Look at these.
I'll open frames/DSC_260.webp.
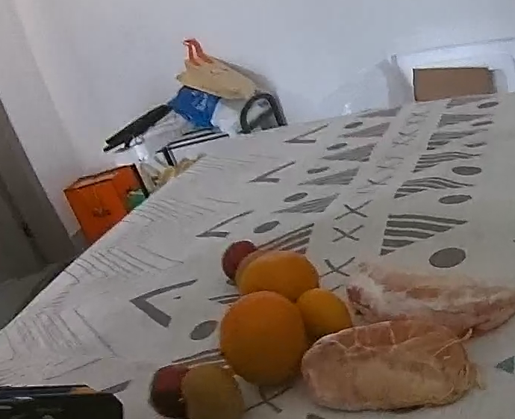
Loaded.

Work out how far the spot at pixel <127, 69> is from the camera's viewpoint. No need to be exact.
about 231 cm
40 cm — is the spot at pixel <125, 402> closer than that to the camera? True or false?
true
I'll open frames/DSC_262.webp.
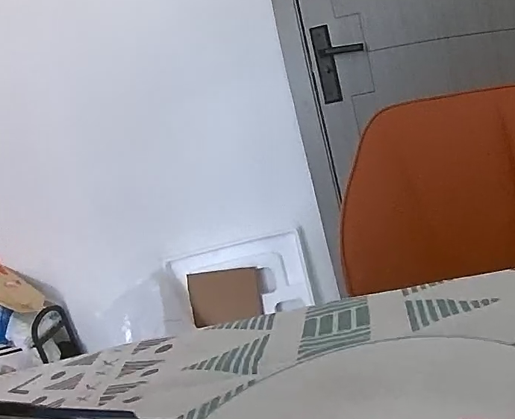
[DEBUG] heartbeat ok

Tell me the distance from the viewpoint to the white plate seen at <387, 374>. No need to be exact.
about 29 cm
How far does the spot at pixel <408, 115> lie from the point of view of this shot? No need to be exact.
about 72 cm
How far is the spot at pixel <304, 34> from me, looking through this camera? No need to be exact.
about 161 cm
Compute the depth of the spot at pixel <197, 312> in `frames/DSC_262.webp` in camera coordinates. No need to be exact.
about 180 cm
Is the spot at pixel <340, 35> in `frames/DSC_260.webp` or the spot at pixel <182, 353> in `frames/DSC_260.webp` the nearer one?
the spot at pixel <182, 353> in `frames/DSC_260.webp`
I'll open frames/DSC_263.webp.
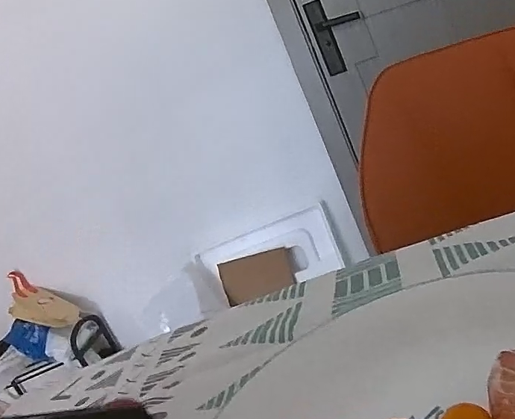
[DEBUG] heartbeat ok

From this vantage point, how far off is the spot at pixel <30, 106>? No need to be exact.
about 187 cm
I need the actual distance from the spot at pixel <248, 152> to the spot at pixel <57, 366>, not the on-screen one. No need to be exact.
about 100 cm
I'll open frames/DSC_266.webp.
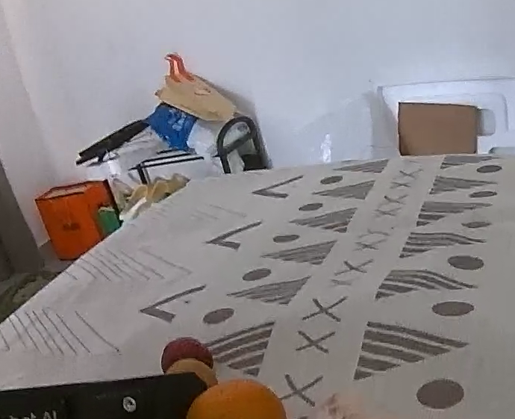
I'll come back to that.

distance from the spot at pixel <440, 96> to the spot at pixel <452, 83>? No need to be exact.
about 5 cm
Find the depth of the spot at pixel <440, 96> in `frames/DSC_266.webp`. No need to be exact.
about 158 cm
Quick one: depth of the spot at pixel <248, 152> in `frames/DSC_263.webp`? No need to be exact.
about 175 cm
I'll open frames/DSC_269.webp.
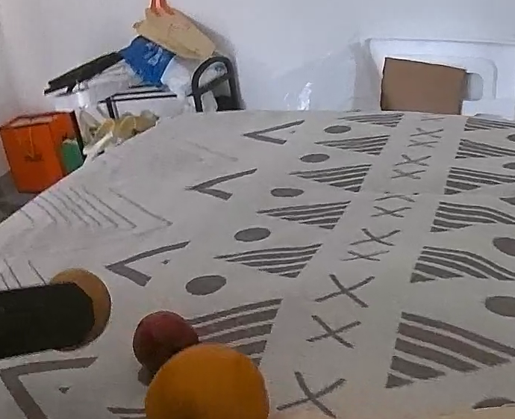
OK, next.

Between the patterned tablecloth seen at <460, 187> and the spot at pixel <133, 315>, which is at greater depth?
the patterned tablecloth seen at <460, 187>
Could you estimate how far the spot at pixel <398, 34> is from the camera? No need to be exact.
about 156 cm
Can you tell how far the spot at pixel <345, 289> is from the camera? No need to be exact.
about 21 cm
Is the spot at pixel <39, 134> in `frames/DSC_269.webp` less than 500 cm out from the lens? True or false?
true
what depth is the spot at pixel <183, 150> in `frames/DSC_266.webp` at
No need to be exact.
about 187 cm
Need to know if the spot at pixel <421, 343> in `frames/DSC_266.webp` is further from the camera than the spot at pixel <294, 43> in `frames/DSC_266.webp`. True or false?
false
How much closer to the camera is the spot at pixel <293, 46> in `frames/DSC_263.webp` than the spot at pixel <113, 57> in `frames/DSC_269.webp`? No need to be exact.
31 cm
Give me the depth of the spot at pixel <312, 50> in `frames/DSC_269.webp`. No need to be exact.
about 171 cm
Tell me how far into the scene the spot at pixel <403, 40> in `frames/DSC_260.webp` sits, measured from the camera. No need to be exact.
about 169 cm
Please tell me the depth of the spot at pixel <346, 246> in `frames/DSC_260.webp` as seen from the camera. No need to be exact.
about 32 cm
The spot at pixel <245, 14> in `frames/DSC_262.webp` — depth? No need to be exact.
about 164 cm
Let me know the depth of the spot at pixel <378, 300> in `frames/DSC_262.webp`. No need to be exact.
about 47 cm
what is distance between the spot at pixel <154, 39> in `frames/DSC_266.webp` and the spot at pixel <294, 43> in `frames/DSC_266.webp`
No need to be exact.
about 58 cm
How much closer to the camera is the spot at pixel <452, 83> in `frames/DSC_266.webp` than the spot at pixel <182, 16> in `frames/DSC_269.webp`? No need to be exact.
29 cm
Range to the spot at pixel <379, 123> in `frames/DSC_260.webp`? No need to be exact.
about 50 cm
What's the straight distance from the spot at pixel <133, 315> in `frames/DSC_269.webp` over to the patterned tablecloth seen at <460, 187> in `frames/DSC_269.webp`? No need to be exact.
about 18 cm
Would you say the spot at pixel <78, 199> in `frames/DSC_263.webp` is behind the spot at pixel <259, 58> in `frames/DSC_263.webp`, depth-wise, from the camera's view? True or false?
true
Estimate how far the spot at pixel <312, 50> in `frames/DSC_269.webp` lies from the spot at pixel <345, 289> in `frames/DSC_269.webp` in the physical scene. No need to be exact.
about 159 cm
